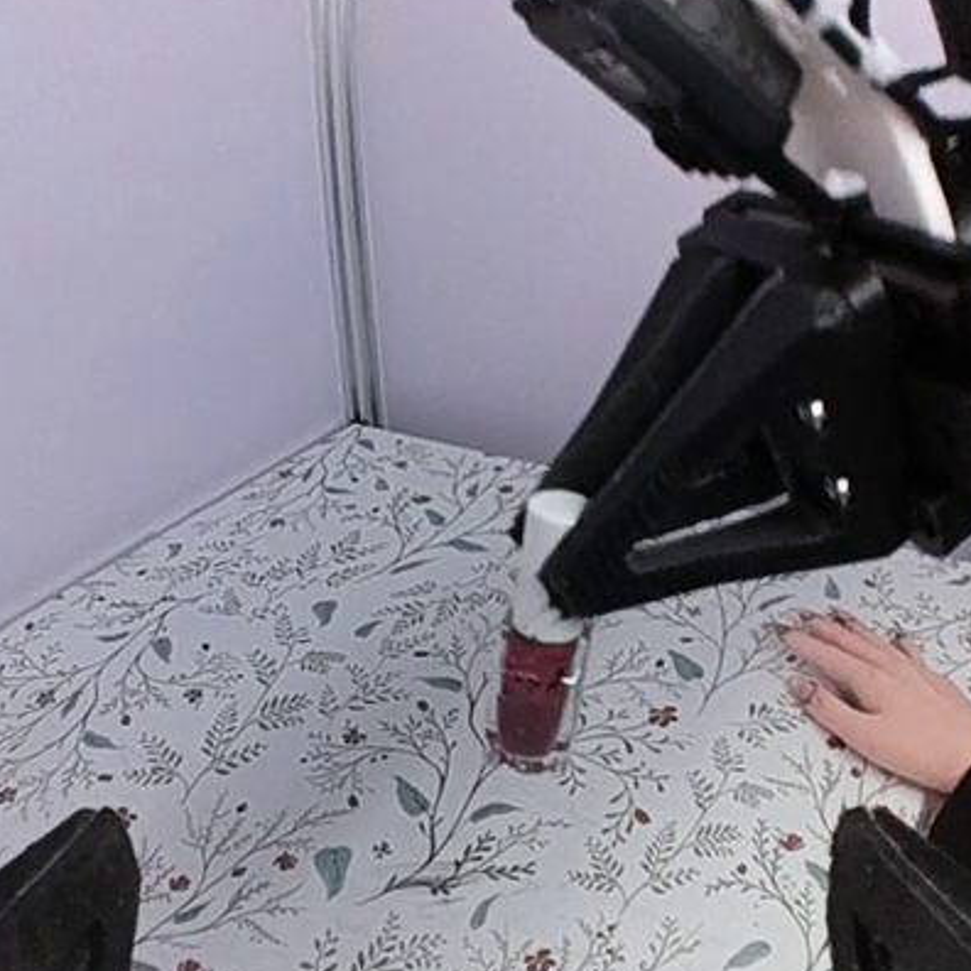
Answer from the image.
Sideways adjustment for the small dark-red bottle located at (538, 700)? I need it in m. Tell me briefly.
Approximately 0.013 m to the right.
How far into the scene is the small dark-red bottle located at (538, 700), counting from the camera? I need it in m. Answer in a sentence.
The camera is 0.181 m from the small dark-red bottle located at (538, 700).
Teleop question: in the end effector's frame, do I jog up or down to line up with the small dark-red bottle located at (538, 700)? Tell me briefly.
Shift down.
